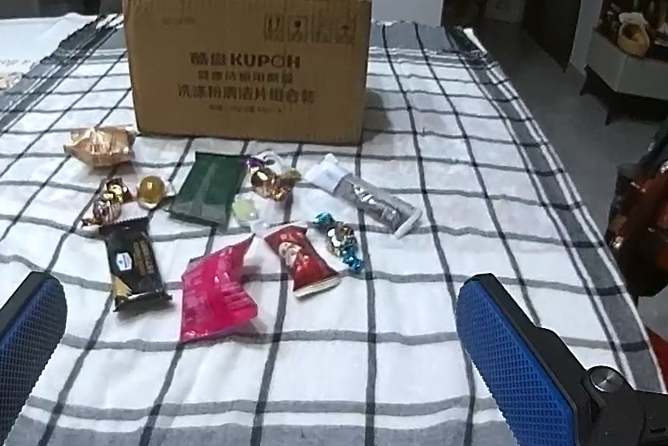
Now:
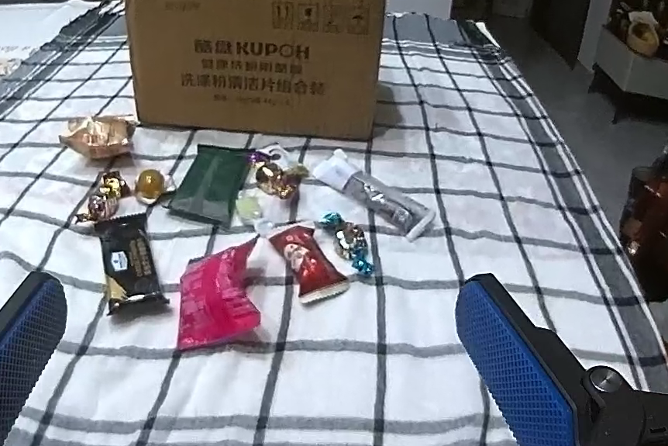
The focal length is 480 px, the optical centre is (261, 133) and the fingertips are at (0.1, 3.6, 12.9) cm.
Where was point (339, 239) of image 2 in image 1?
[330, 237]
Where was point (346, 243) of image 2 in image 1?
[337, 241]
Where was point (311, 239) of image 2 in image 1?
[303, 237]
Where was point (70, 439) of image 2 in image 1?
[81, 427]
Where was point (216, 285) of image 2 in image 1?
[215, 281]
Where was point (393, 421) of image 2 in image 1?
[383, 404]
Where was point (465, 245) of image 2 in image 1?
[451, 241]
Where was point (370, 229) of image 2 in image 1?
[360, 228]
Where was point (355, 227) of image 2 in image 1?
[345, 226]
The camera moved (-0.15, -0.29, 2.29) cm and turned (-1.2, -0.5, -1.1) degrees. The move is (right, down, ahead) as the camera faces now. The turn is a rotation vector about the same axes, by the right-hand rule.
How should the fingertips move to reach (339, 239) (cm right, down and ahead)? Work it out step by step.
Same point in image 1: (330, 237)
Lens distortion: small
Without the rotation = (330, 237) rotated by (1.2, 0.5, 1.1) degrees = (332, 228)
Parallax in y = 228 − 239 = -11 px
Pixels from centre = 228 − 133 = 95 px
Depth = (focal length × move down − pixels from centre × move ahead) / parallax = (480 × (-0.29) − 95 × 2.29) / (-11) = (-139.2 − 217.55) / (-11) = -356.75 / (-11) = 32.4 cm
Right of the camera ≈ 5.4 cm
Down from the camera ≈ 7.4 cm
From the fingertips = (right, down, depth) − fingertips = (5.4, 7.4, 32.4) − (0.1, 3.6, 12.9) = (5.3, 3.8, 19.5) cm
Between the fingers? no
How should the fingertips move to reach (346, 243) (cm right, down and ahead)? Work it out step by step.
Same point in image 1: (337, 241)
Lens distortion: small
Without the rotation = (337, 241) rotated by (1.2, 0.5, 1.1) degrees = (339, 232)
Parallax in y = 232 − 243 = -11 px
Pixels from centre = 232 − 133 = 99 px
Depth = (focal length × move down − pixels from centre × move ahead) / parallax = (480 × (-0.29) − 99 × 2.29) / (-11) = (-139.2 − 226.71) / (-11) = -365.91 / (-11) = 33.3 cm
Right of the camera ≈ 6.1 cm
Down from the camera ≈ 7.9 cm
From the fingertips = (right, down, depth) − fingertips = (6.1, 7.9, 33.3) − (0.1, 3.6, 12.9) = (6.0, 4.3, 20.4) cm
Between the fingers? no
